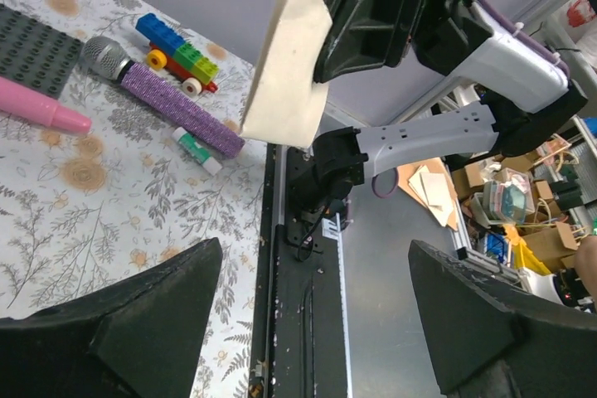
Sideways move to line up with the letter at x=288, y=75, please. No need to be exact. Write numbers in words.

One centimetre to the left.

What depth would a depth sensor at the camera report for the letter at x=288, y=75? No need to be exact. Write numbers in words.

Fifteen centimetres.

